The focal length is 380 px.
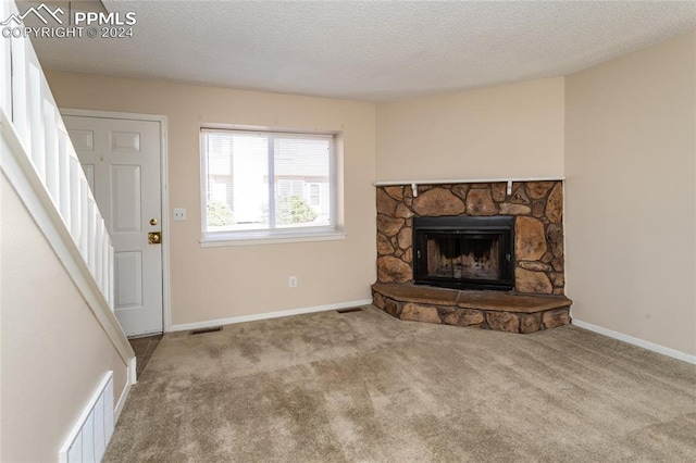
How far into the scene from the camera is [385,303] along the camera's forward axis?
3.92 meters

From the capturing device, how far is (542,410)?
207 centimetres

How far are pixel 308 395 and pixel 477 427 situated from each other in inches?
37.6

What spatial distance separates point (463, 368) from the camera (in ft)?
8.54

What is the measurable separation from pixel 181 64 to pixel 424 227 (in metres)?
2.68

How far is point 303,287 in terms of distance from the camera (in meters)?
3.99

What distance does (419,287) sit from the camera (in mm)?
3980

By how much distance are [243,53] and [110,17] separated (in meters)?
0.83

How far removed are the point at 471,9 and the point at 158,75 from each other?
253 cm

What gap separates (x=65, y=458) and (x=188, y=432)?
2.12 ft

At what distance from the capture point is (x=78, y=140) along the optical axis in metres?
3.15

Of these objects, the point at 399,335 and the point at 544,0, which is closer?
the point at 544,0

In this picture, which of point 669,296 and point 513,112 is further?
point 513,112

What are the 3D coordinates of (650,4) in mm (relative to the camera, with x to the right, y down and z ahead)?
(1766, -1322, 2225)

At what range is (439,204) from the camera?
3.94 meters

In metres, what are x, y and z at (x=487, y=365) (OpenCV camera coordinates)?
(0.97, 0.93, 2.65)

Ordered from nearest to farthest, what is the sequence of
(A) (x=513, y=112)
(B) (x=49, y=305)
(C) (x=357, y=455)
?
(B) (x=49, y=305)
(C) (x=357, y=455)
(A) (x=513, y=112)

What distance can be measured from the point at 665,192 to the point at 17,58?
3692 mm

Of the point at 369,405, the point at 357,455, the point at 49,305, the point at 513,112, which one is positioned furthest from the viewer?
the point at 513,112

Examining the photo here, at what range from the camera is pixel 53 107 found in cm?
148

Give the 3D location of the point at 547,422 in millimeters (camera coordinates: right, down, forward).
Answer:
(1023, 979, 1956)

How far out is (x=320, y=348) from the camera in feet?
9.86

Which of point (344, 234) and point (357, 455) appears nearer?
point (357, 455)
